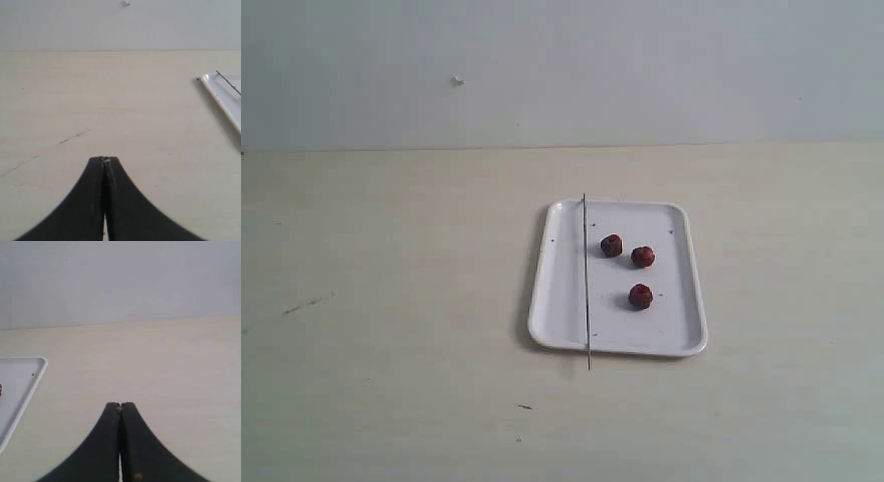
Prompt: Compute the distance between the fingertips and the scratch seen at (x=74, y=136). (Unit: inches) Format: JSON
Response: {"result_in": 10.8}

